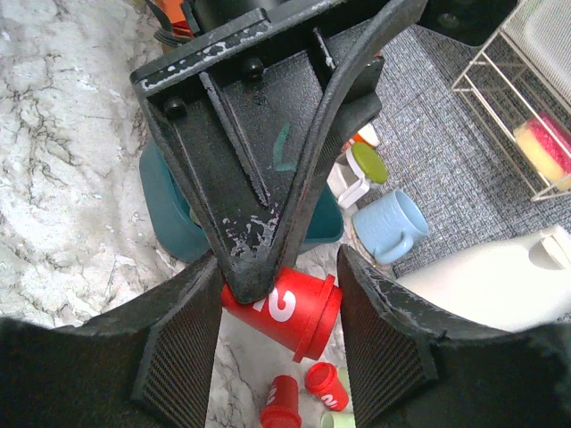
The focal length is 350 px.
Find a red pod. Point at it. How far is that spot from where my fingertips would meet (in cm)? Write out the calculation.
Where the fingertips would meet: pixel (274, 258), depth ≈ 14.9 cm
Red pod: pixel (298, 312), depth ≈ 12.5 cm
Ahead = object depth - fingertip depth = 12.5 - 14.9 = -2.4 cm
Right of the fingertips ≈ 1.0 cm
Down from the fingertips ≈ 1.7 cm
Straight-line distance = √(ahead² + right² + down²) = √((-2.4)² + 1.0² + 1.7²) = 3.1 cm
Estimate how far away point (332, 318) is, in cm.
7.8
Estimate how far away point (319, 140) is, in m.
0.118
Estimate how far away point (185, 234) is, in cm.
29.5
